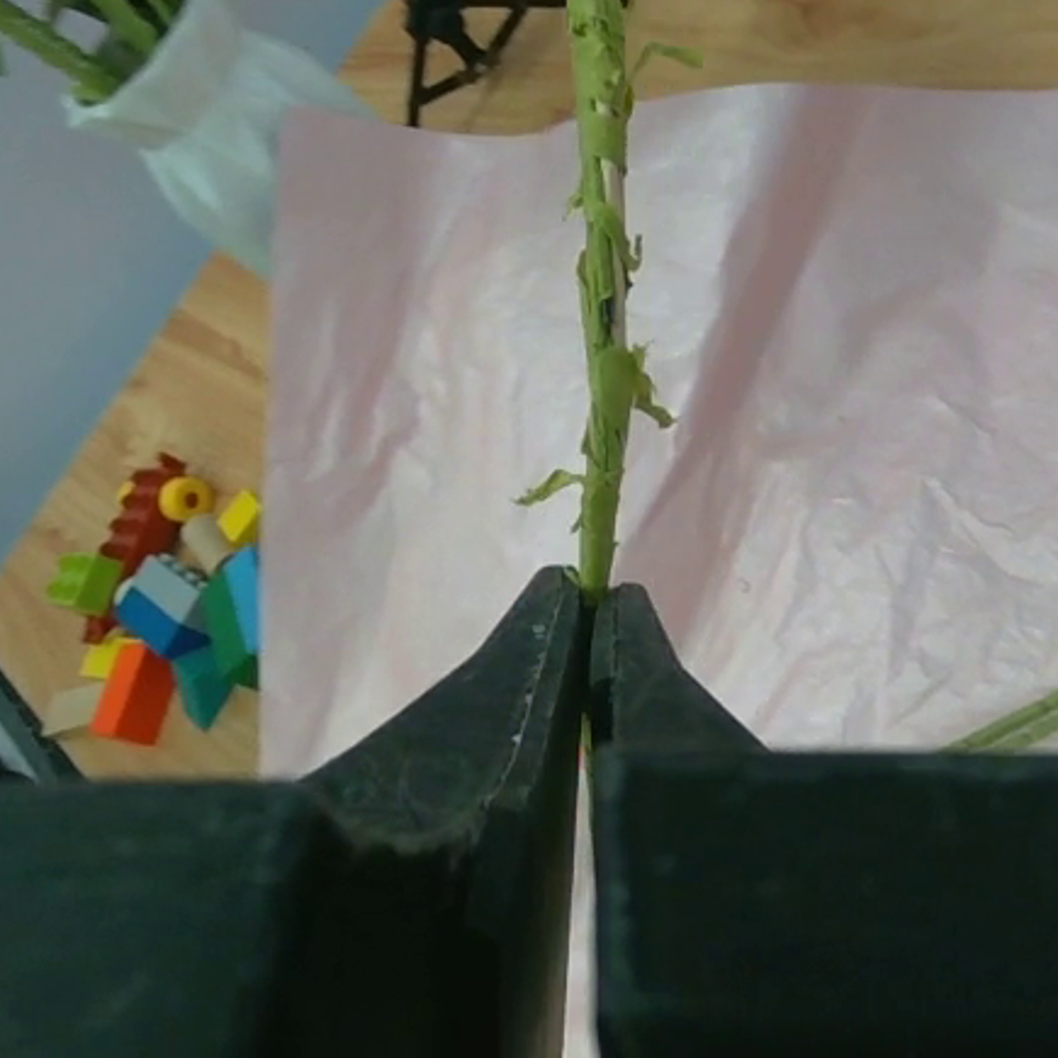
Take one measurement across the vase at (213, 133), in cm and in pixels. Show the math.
True span ≈ 7.0 cm
Edge pixels: (163, 193), (289, 44)
Apparent span = √((289 − 163)² + (193 − 44)²) = 195 px
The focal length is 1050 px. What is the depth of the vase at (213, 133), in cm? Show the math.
Distance from the camera = focal length × true span / apparent span = 1050 × 7.0 / 195 = 37.7 cm
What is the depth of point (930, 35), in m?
0.498
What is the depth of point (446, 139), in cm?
40.1
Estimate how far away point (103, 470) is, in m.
0.727
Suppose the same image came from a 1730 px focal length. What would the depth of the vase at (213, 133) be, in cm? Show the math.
Distance from the camera = focal length × true span / apparent span = 1730 × 7.0 / 195 = 62.1 cm
